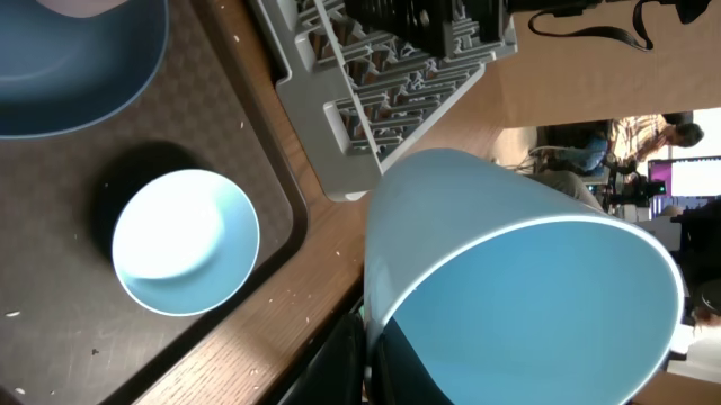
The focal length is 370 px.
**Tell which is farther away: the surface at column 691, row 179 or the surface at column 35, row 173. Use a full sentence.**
For the surface at column 691, row 179 versus the surface at column 35, row 173, the deeper object is the surface at column 691, row 179.

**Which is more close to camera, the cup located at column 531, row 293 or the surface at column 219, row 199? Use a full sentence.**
Between the cup located at column 531, row 293 and the surface at column 219, row 199, the one that comes first in depth is the cup located at column 531, row 293.

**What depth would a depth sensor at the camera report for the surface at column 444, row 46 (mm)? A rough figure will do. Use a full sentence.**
In this image, the depth of the surface at column 444, row 46 is roughly 216 mm.

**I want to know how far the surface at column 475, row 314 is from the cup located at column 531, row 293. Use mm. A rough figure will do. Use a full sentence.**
The distance of the surface at column 475, row 314 from the cup located at column 531, row 293 is about 22 mm.

